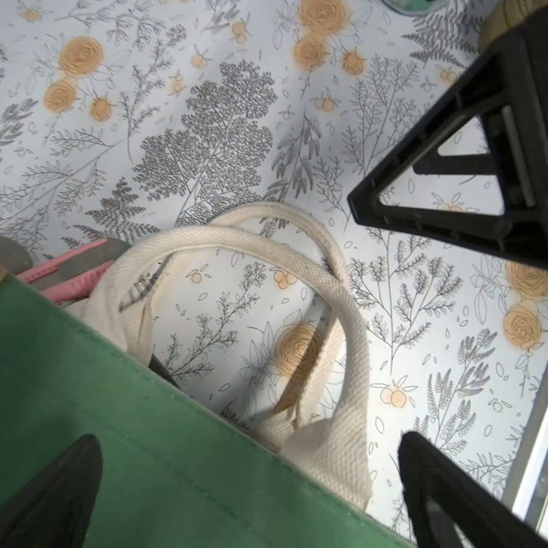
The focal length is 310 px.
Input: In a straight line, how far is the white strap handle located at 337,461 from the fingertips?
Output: approx 6.2 cm
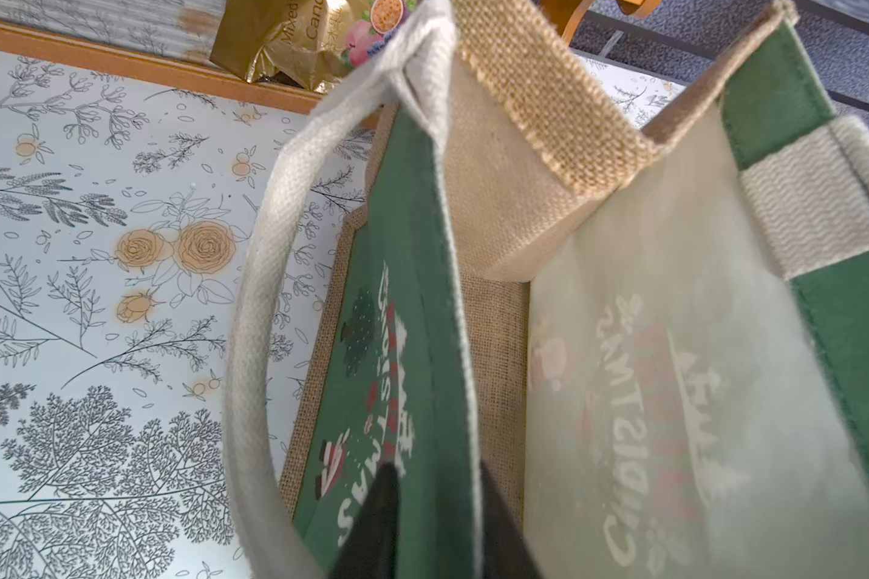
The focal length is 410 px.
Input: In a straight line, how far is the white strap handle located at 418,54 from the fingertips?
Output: approx 8.9 cm
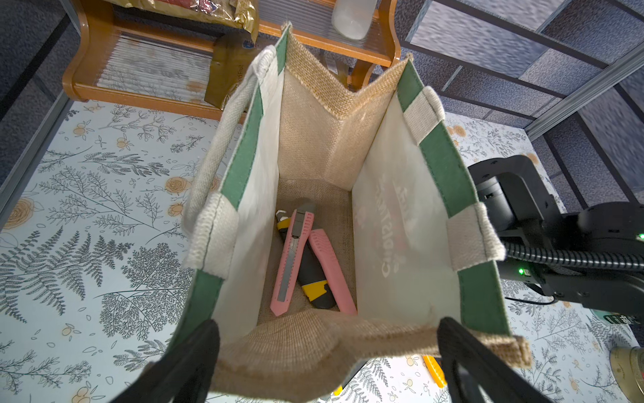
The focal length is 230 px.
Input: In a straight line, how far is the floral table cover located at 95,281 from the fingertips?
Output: approx 33.3 cm
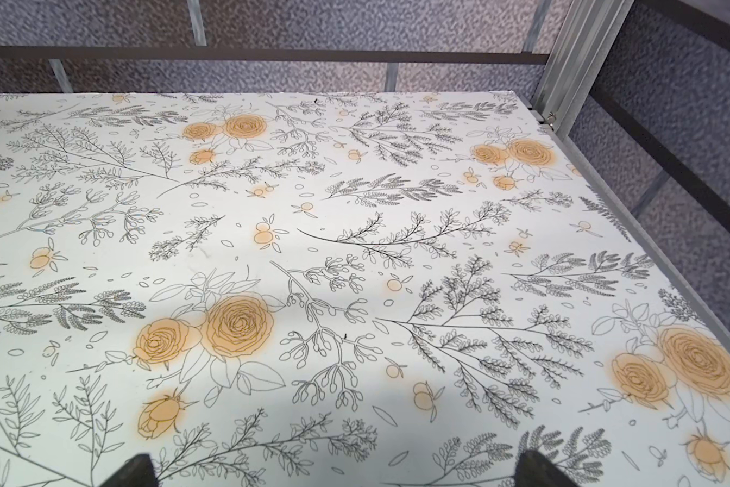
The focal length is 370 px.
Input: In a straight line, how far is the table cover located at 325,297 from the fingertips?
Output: approx 13.0 cm
